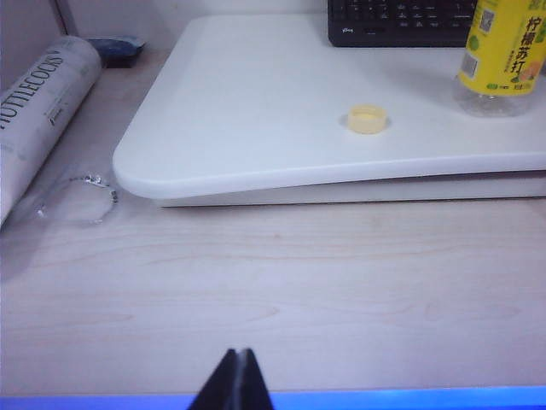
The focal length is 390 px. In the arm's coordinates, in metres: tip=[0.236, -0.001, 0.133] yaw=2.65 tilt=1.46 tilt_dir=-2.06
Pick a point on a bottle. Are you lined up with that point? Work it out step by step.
Bottle: at (505, 53)
Going straight down, the gripper lands: below the image
Error right in the image ≈ 0.191 m
Error up in the image ≈ 0.278 m
Image right, in the arm's axes = (cos(yaw), sin(yaw)) = (cos(2.65), sin(2.65)) = (-0.882, 0.472)
Image up, in the arm's axes = (-sin(yaw), cos(yaw)) = (-0.472, -0.882)
Move = error right × image right + error up × image up = 0.191 × (-0.882, 0.472) + 0.278 × (-0.472, -0.882) = (-0.300, -0.155) m
Goal = tip + move = (0.236, -0.001) + (-0.300, -0.155) = (-0.064, -0.156) m
Length of the move = √((-0.300)² + (-0.155)²) = 0.338 m
Lined up (within 0.02 m)? 0.338 ≥ 0.02, so no
